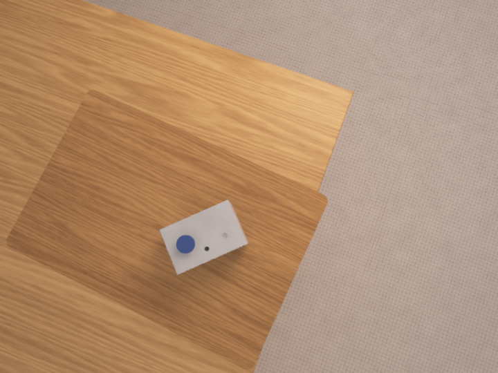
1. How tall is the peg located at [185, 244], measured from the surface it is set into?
8 millimetres.
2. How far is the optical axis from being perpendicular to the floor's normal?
82 degrees.
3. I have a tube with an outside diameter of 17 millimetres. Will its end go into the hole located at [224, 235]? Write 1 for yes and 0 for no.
0
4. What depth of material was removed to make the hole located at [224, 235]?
4 millimetres.
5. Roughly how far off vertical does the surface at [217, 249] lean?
90 degrees.
